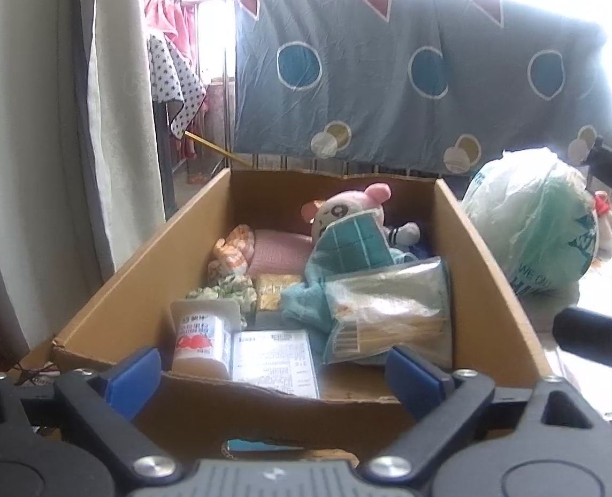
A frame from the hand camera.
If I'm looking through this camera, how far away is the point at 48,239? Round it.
The point at 48,239 sits about 30 in away.
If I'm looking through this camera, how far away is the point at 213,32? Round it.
The point at 213,32 sits about 65 in away.
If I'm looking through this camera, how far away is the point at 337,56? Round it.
The point at 337,56 sits about 59 in away.
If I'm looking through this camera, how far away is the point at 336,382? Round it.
The point at 336,382 sits about 13 in away.
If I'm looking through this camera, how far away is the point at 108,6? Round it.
The point at 108,6 sits about 27 in away.
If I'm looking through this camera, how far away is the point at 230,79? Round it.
The point at 230,79 sits about 67 in away.
